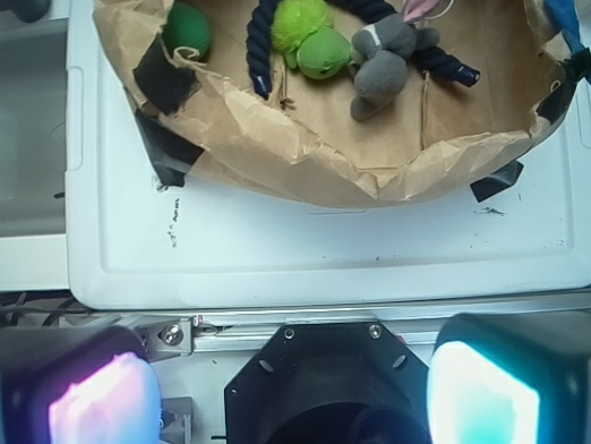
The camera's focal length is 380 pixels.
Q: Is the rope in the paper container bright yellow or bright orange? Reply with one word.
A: Neither
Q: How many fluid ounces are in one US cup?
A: 8 fluid ounces
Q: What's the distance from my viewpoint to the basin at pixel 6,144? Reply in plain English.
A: 30.4 centimeters from the camera.
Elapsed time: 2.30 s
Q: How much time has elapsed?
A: 2.30 seconds
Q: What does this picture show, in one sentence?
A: It shows a robot gripper's view of a brown paper container with plush toys and a rope in it, resting on a white plastic surface.
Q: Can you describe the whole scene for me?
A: A brown paper container holding soft toys, a green ball and a dark rope sits on a white plastic surface, with pieces of black tape on the paper. Below it are a metal rail and a black bracket, and two dark gripper parts with brightly glowing faces show at the bottom corners. Part of a gray bin is visible at the left edge.
